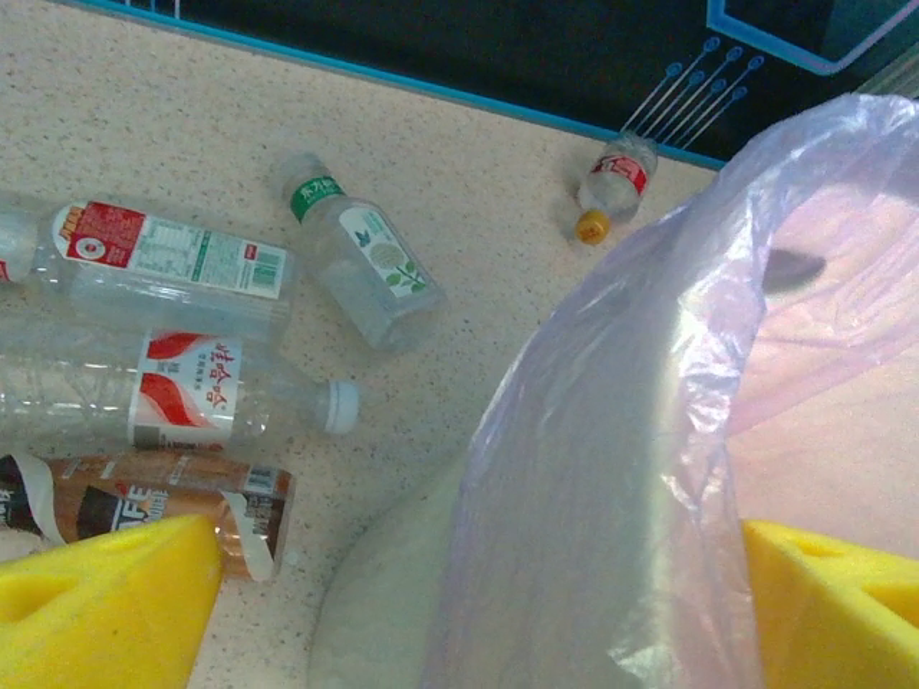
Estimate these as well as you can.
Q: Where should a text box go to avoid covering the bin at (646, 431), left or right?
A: left
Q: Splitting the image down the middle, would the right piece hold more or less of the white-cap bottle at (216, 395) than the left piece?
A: less
